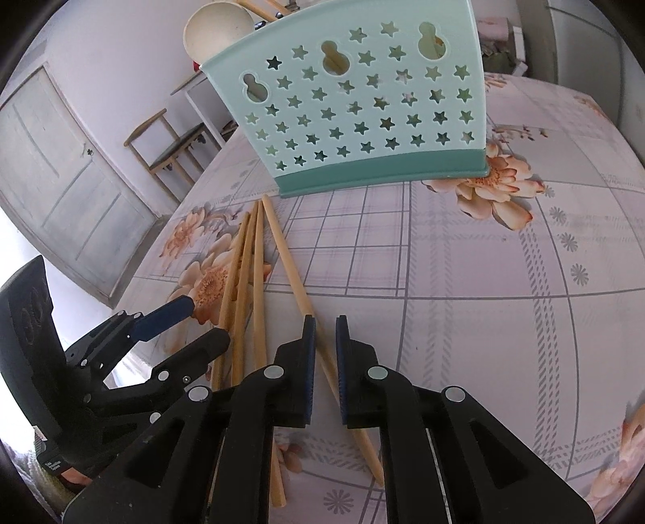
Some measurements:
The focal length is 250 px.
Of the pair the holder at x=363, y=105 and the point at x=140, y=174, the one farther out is the point at x=140, y=174.
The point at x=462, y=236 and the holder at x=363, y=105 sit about 0.103 metres from each other.
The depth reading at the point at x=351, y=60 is 0.109 metres.
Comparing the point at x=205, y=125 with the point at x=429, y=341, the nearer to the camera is the point at x=429, y=341.
